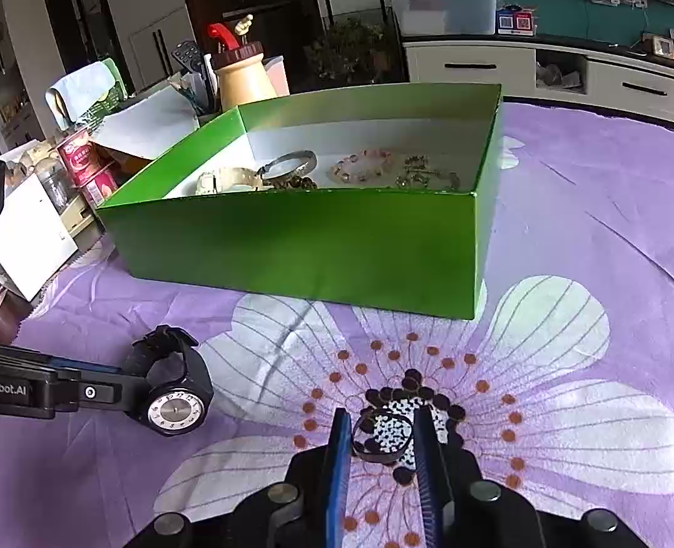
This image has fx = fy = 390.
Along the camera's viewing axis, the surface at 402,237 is 16.6cm out.
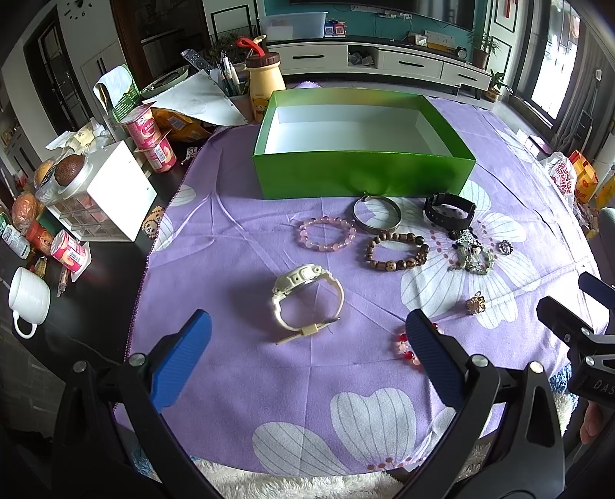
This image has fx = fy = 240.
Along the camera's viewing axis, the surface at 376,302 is 22.1cm out.
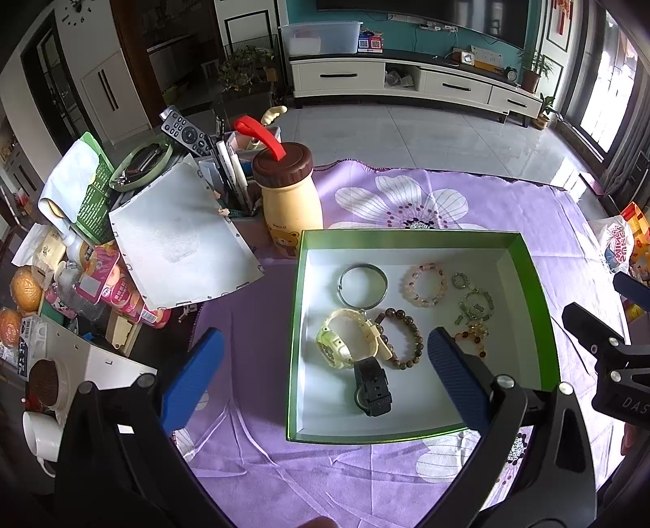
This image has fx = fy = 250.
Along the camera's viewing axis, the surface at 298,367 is 22.2cm out.
